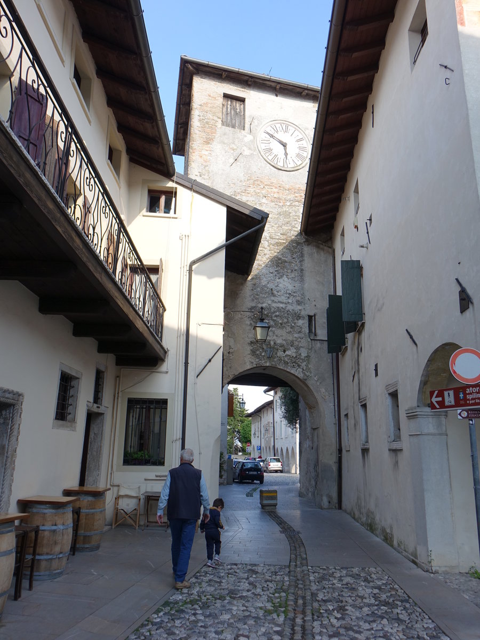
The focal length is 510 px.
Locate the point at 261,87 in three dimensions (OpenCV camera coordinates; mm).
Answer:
(770, -8283, 18062)

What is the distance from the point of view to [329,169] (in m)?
13.5

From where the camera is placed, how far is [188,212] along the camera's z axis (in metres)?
11.9

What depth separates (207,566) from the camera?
6.91 m

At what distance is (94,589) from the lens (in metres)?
5.50

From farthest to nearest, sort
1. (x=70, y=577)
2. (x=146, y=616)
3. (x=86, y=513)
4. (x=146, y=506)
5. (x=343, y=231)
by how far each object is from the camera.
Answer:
(x=343, y=231) > (x=146, y=506) > (x=86, y=513) > (x=70, y=577) > (x=146, y=616)

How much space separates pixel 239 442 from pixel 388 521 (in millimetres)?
59249

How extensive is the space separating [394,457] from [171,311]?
5.55 metres

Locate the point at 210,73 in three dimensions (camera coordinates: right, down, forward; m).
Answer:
(-1.01, -8.59, 17.67)

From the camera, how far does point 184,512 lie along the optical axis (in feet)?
19.3

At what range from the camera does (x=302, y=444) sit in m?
18.8

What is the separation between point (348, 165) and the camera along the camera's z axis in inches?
533

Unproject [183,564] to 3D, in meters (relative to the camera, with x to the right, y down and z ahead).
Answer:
(-0.65, 2.77, 5.76)

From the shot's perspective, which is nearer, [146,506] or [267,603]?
[267,603]

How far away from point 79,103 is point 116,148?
276 cm

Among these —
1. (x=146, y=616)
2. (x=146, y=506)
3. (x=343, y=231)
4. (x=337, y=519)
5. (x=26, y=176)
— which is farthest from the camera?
(x=343, y=231)

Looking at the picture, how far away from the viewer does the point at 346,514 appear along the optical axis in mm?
13055

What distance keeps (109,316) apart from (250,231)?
213 inches

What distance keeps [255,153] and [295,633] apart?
49.4 ft

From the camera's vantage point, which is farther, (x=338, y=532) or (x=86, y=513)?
(x=338, y=532)

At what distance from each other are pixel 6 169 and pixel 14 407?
344cm

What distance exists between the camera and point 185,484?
609 centimetres
